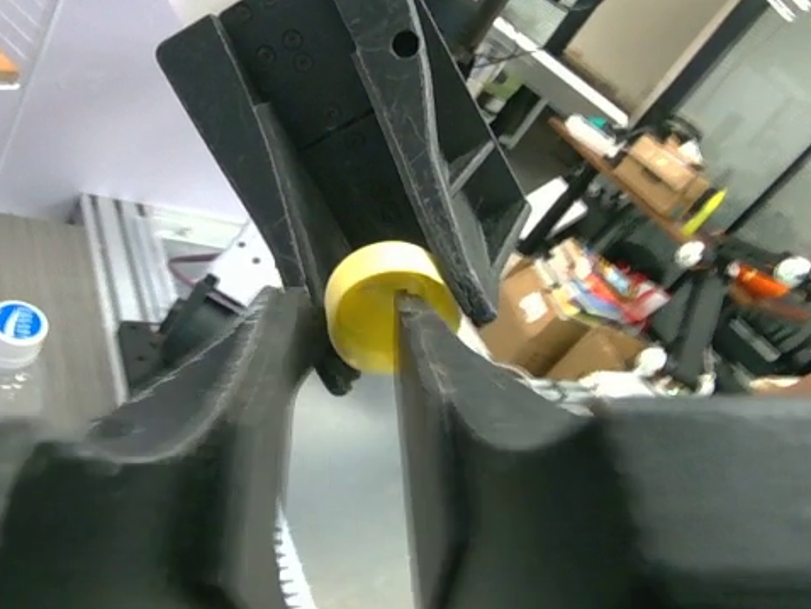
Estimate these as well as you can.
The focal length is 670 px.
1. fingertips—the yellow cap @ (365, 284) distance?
The yellow cap @ (365, 284) is 0.010m away.
